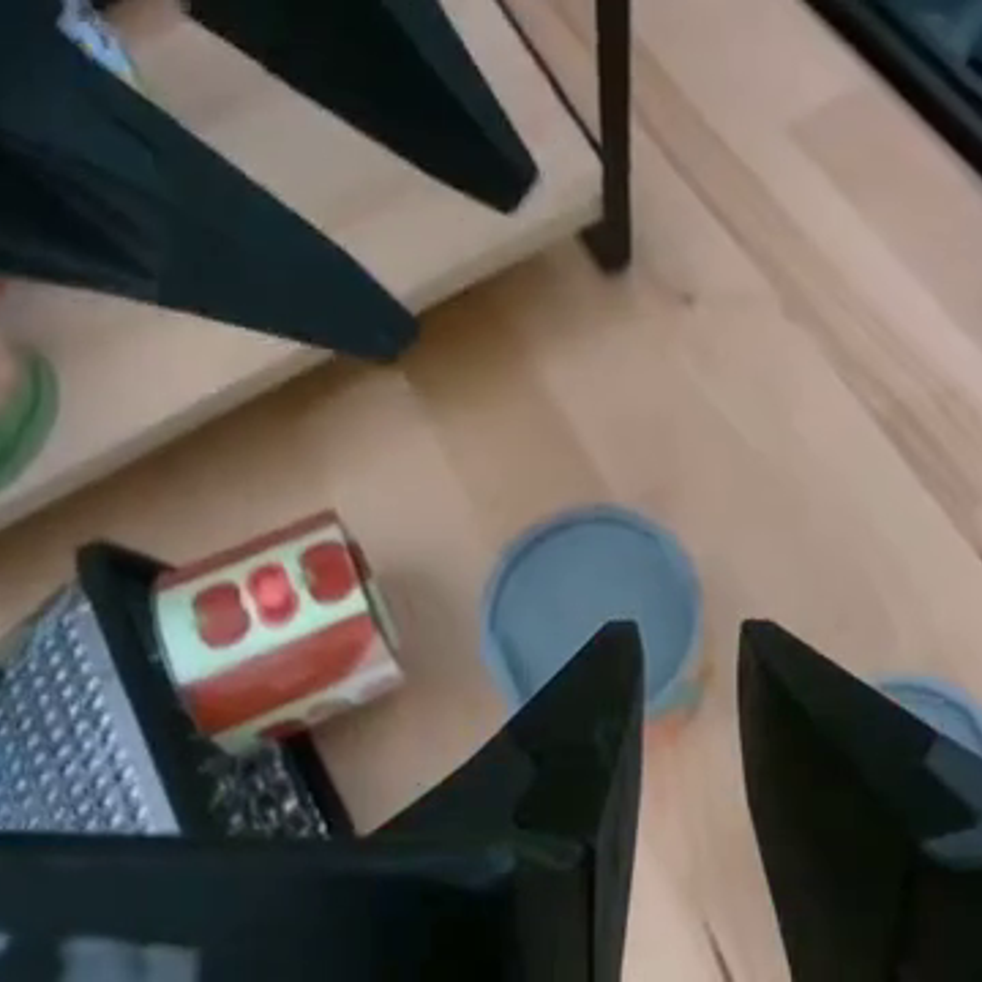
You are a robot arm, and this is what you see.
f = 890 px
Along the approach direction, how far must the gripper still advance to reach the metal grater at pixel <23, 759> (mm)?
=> 111
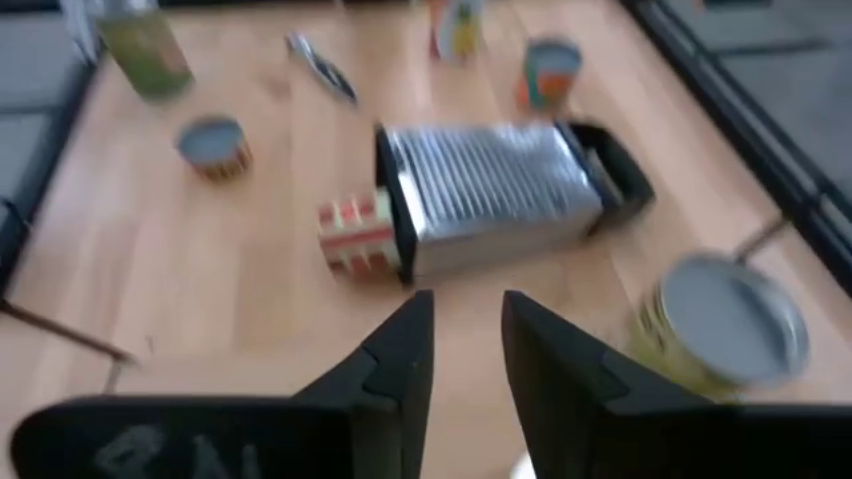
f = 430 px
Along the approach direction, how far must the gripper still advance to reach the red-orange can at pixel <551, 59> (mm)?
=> 411
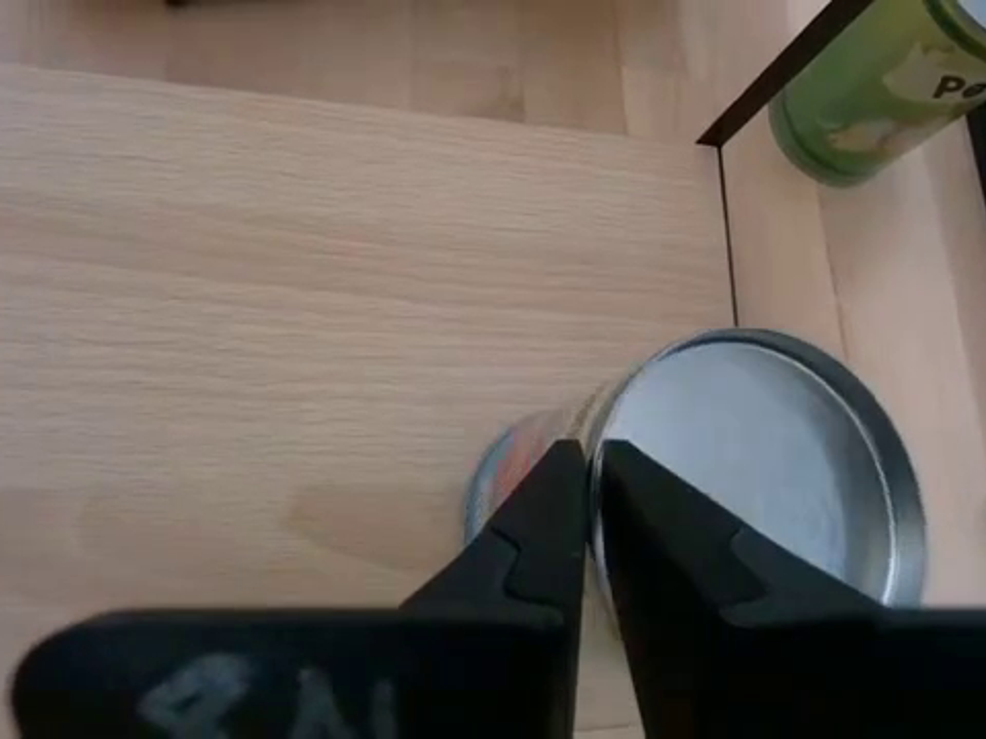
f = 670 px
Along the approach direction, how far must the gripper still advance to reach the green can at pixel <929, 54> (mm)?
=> 173
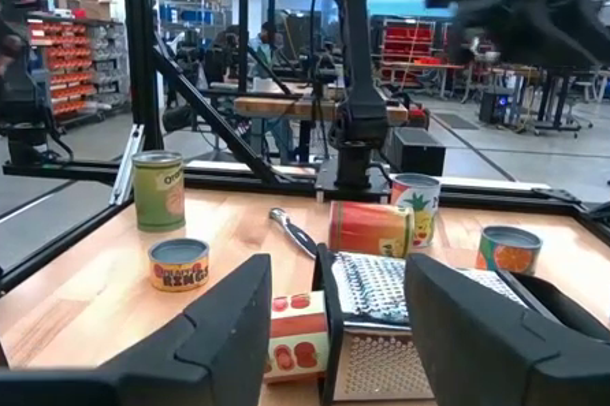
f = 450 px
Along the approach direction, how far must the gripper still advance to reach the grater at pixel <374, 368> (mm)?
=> 153
